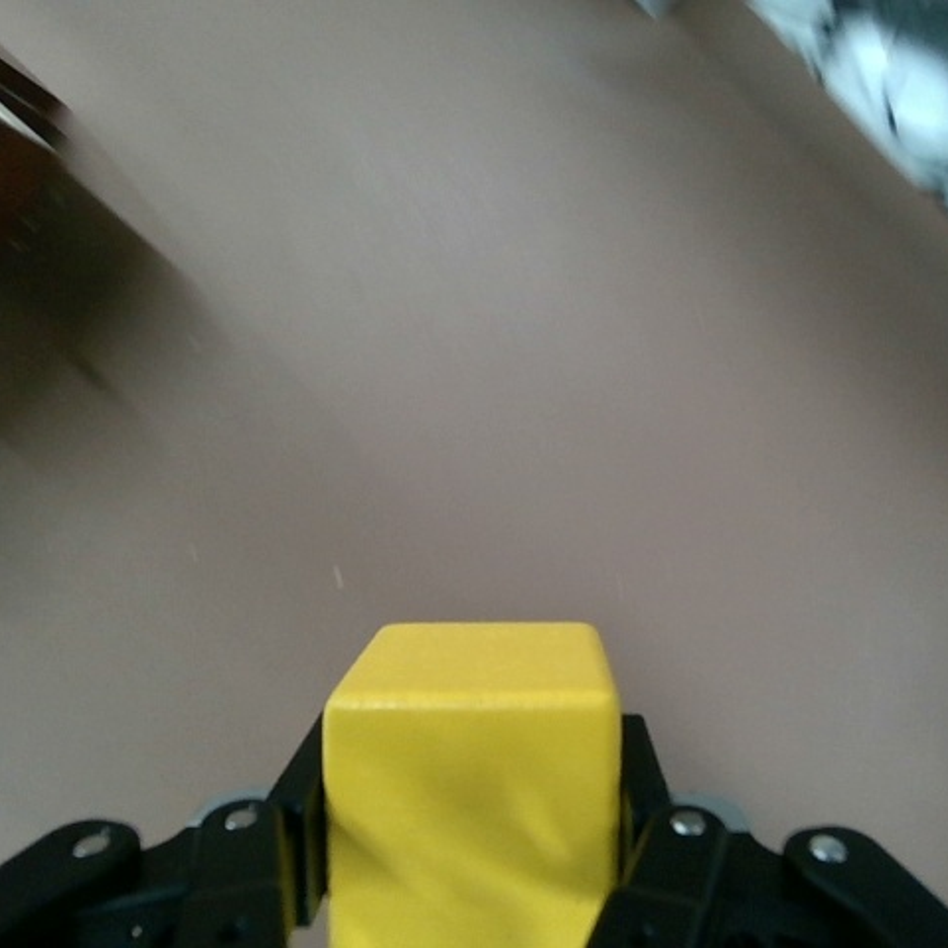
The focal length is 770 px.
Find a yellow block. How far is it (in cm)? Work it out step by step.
Position in the image: (469, 735)
Opposite edges: (324, 786), (619, 786)
Span in the image = 619 − 324 = 295 px
Real span ≈ 5.0 cm
Depth = focal length × real span ÷ span in the image = 770 × 5.0 ÷ 295 = 13.1 cm
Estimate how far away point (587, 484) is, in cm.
51.6
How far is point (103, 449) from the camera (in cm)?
53.0
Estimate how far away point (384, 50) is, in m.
0.52
